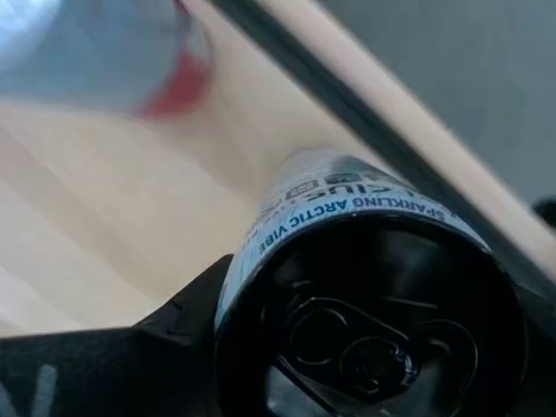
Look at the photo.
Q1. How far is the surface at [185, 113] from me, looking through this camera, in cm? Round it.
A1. 22 centimeters

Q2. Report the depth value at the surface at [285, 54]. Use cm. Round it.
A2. 22 centimeters

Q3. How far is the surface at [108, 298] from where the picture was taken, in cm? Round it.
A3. 25 centimeters

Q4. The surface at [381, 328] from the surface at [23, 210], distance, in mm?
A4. 251 millimeters

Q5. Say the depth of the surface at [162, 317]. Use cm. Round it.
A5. 7 centimeters

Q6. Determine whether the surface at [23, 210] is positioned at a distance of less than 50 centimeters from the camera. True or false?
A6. true

